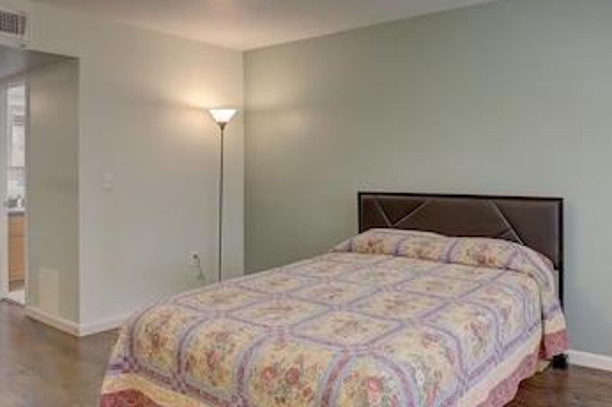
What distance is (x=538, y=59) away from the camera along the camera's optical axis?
11.1 feet

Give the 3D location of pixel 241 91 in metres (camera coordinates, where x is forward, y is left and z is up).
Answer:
(5.25, 0.62, 1.11)

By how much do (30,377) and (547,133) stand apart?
3524 millimetres

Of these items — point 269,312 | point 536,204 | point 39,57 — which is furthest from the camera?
point 39,57

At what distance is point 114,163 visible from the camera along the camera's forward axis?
172 inches

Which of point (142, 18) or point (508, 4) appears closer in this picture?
point (508, 4)

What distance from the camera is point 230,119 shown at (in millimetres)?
5099

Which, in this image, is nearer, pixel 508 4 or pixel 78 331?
pixel 508 4

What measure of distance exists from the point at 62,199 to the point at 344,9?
262 cm

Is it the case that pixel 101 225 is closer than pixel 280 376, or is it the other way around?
pixel 280 376

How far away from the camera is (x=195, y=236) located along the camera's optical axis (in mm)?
4962

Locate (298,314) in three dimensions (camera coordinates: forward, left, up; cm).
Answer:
(241, 3, -48)

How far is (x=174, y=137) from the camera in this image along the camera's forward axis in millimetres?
4717

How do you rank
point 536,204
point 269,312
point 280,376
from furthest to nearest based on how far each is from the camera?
point 536,204 → point 269,312 → point 280,376

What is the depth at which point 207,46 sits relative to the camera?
4896mm

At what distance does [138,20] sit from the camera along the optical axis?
4187 millimetres

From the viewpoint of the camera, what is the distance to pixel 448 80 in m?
3.82

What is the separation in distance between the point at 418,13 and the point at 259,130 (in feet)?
6.44

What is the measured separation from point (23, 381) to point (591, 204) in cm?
357

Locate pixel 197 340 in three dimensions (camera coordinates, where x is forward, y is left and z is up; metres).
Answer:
(2.29, 0.43, -0.55)

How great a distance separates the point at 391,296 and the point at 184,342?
3.23ft

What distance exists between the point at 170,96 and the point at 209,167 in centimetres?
74

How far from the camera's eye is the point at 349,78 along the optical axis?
4429 millimetres
